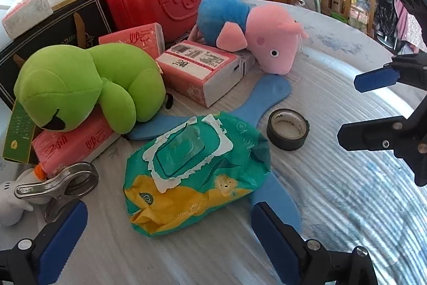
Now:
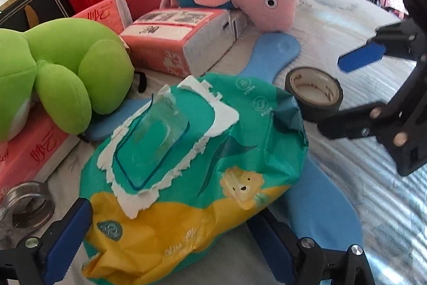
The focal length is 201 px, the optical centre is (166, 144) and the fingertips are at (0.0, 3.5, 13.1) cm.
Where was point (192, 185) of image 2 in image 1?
[199, 179]
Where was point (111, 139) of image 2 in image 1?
[154, 143]
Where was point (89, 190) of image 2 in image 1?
[133, 172]
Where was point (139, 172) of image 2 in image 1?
[171, 167]
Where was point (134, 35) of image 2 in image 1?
[168, 65]
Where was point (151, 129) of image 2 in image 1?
[182, 143]
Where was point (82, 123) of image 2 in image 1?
[128, 128]
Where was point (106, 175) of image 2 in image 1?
[148, 164]
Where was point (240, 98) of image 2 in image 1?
[236, 135]
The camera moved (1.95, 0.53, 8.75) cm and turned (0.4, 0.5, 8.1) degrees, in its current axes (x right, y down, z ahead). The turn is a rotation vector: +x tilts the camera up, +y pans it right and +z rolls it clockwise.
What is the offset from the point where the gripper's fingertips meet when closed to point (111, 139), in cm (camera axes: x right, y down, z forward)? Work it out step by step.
Same point in image 1: (154, 143)
Lens distortion: small
Without the rotation = (154, 143) rotated by (-0.4, -0.5, -8.1) degrees = (152, 146)
Disparity in x = 152 − 111 = 41 px
Pixels from centre = 152 − 166 = -14 px
Depth = (focal length × move right − pixels from centre × move ahead) ÷ disparity = (201 × 1.95 − (-14) × 8.75) ÷ 41 = (391.95 − (-122.5)) ÷ 41 = 514.45 ÷ 41 = 12.5 cm
Right of the camera ≈ -3.6 cm
Down from the camera ≈ -0.3 cm
From the fingertips = (right, down, depth) − fingertips = (-3.6, -0.3, 12.5) − (0.0, 3.5, 13.1) = (-3.6, -3.8, -0.6) cm
Is that point where the fingertips would close? no
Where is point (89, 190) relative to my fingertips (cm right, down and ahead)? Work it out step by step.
Same point in image 1: (133, 172)
Lens distortion: too large to triangulate
Depth ≈ 12.6 cm
Right of the camera ≈ -5.2 cm
Down from the camera ≈ 3.0 cm
From the fingertips = (right, down, depth) − fingertips = (-5.2, 3.0, 12.6) − (0.0, 3.5, 13.1) = (-5.2, -0.5, -0.5) cm
Is that point where the fingertips would close? no
